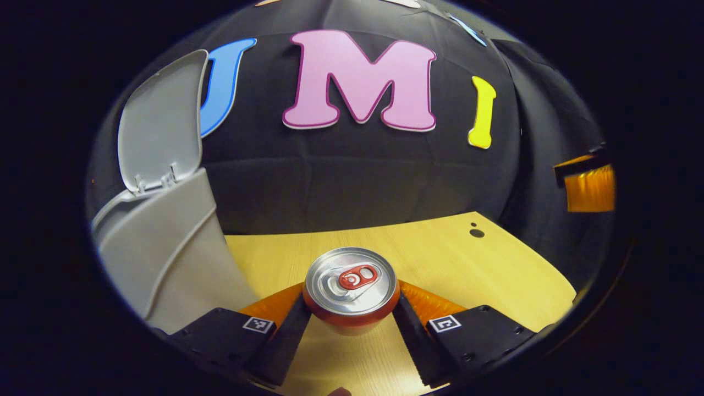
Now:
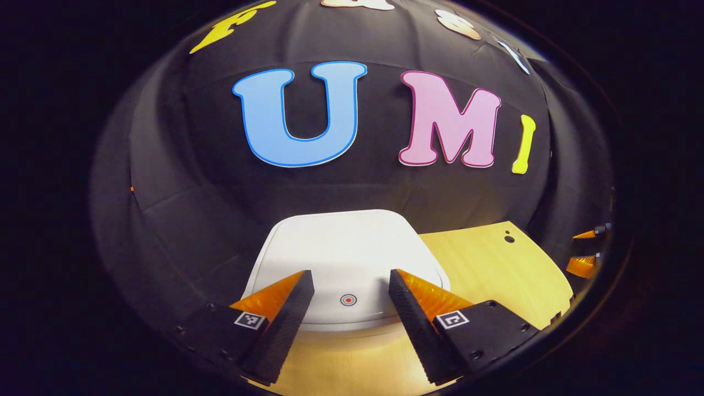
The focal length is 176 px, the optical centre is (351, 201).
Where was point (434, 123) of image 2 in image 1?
[330, 74]
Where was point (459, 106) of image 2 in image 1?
[369, 56]
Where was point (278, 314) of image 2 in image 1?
on the gripper
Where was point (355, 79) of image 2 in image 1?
[241, 51]
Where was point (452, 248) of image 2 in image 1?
[390, 246]
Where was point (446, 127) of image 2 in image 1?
[350, 80]
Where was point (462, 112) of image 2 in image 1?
[373, 62]
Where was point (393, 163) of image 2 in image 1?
[279, 128]
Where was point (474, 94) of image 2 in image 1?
[393, 45]
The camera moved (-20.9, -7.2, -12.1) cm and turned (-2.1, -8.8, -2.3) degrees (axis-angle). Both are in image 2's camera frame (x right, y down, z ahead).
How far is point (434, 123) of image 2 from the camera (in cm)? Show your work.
In image 1: (330, 74)
Lens distortion: too large to triangulate
Estimated depth ~ 38.7 cm
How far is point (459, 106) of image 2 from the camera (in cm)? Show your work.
In image 1: (369, 56)
Lens distortion: too large to triangulate
Estimated depth ~ 35.2 cm
